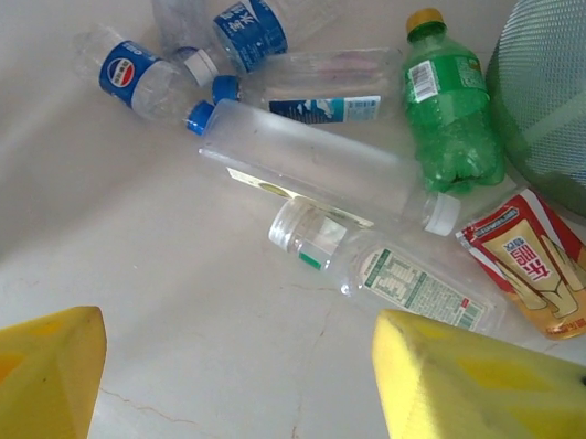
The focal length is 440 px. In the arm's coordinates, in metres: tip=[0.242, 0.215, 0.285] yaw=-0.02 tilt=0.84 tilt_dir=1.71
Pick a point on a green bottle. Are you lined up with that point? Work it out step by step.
Green bottle: at (445, 114)
Where the gripper would land if it went straight down: (296, 336)
Offset right in the image ≈ 0.120 m
Offset up in the image ≈ 0.157 m
Image right, in the arm's axes = (cos(yaw), sin(yaw)) = (cos(-0.02), sin(-0.02)) = (1.000, -0.020)
Image up, in the arm's axes = (-sin(yaw), cos(yaw)) = (0.020, 1.000)
Move = offset right × image right + offset up × image up = 0.120 × (1.000, -0.020) + 0.157 × (0.020, 1.000) = (0.123, 0.155) m
Target = tip + move = (0.242, 0.215) + (0.123, 0.155) = (0.365, 0.370) m
Length of the move = √(0.123² + 0.155²) = 0.198 m
Lined up (within 0.02 m)? 0.198 ≥ 0.02, so no
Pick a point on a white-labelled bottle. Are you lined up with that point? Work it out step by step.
White-labelled bottle: at (401, 279)
Where the gripper would land if it went straight down: (296, 336)
Offset right in the image ≈ 0.072 m
Offset up in the image ≈ 0.035 m
Image right, in the arm's axes = (cos(yaw), sin(yaw)) = (cos(-0.02), sin(-0.02)) = (1.000, -0.020)
Image up, in the arm's axes = (-sin(yaw), cos(yaw)) = (0.020, 1.000)
Move = offset right × image right + offset up × image up = 0.072 × (1.000, -0.020) + 0.035 × (0.020, 1.000) = (0.073, 0.034) m
Target = tip + move = (0.242, 0.215) + (0.073, 0.034) = (0.315, 0.249) m
Length of the move = √(0.073² + 0.034²) = 0.081 m
Lined up (within 0.02 m)? 0.081 ≥ 0.02, so no
